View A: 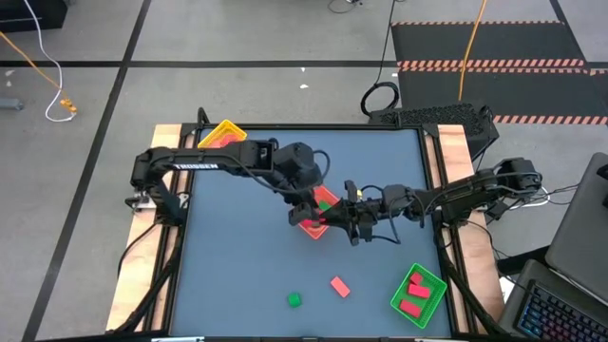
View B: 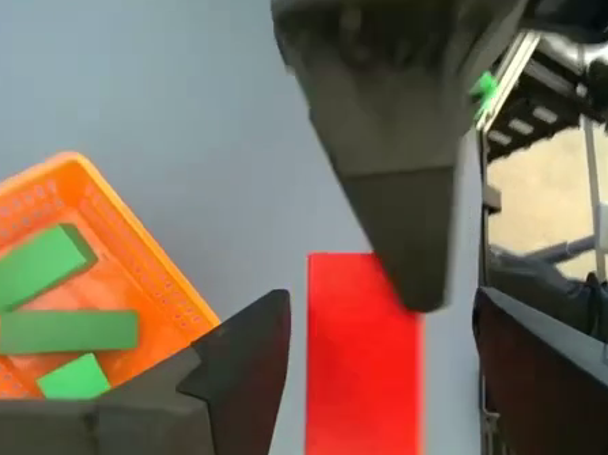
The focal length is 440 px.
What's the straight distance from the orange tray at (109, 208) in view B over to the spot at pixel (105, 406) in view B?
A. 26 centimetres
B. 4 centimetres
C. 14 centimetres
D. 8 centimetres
A. 26 centimetres
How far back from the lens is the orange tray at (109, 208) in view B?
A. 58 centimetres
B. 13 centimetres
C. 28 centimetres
C. 28 centimetres
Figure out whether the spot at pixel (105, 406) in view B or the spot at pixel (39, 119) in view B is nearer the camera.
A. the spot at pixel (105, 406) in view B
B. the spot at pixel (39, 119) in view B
A. the spot at pixel (105, 406) in view B
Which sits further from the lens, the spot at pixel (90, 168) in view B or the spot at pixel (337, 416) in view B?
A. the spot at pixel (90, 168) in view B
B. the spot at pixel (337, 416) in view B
A. the spot at pixel (90, 168) in view B
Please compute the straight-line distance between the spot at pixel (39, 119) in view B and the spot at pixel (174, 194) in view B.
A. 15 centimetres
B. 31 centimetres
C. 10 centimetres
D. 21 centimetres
C. 10 centimetres
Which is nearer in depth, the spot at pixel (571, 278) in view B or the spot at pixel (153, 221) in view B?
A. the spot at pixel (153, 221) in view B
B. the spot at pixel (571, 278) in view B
A. the spot at pixel (153, 221) in view B
